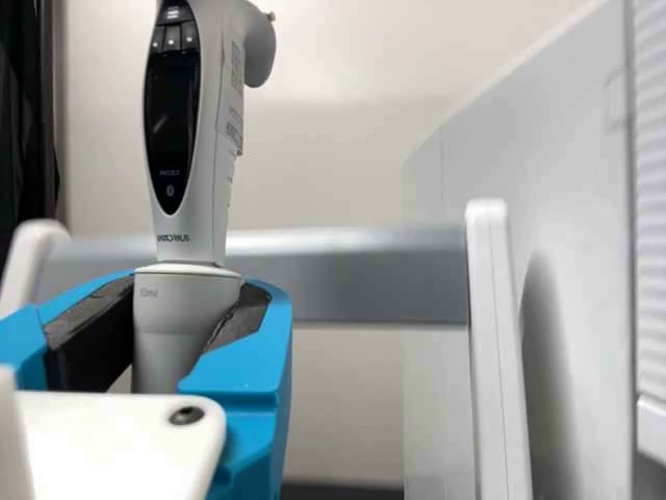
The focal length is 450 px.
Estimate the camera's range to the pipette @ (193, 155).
Estimated at 0.117 metres.

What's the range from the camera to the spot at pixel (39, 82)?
It's 1.035 metres away.

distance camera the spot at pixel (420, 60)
Roughly 0.899 metres.

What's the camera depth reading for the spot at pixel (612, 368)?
About 0.186 metres from the camera.

